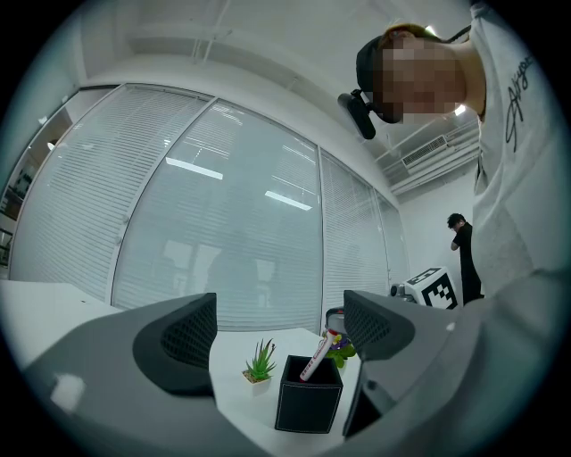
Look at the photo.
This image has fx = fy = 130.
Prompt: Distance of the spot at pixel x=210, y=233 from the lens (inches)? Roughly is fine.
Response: Looks like 23 inches.

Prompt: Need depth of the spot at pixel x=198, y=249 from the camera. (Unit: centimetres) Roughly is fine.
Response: The depth is 53 centimetres.

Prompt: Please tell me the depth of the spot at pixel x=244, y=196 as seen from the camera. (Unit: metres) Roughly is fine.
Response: 0.71 metres, roughly.

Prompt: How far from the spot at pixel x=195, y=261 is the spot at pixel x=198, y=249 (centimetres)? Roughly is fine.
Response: 5 centimetres or so.

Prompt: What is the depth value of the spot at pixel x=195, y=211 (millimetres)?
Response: 565 millimetres, roughly.

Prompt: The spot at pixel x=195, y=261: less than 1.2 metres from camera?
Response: Yep.

